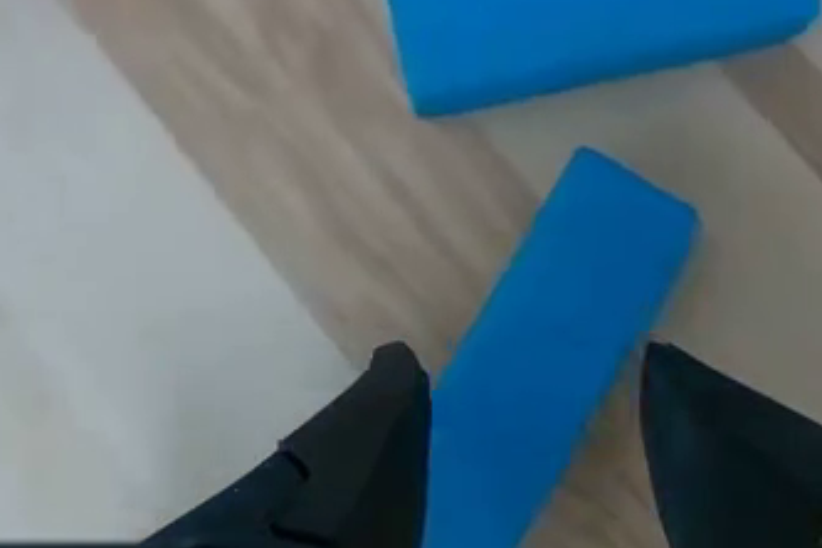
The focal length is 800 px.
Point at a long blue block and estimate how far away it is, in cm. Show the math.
Position in the image: (586, 282)
Edge pixels: (464, 336), (591, 412)
Size in the image = √((591 − 464)² + (412 − 336)²) = 148 px
Actual size ≈ 2.4 cm
Depth = focal length × actual size / size in the image = 800 × 2.4 / 148 = 13.0 cm
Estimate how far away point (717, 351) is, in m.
0.146
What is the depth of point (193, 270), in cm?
14.6
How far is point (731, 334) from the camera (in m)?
0.146
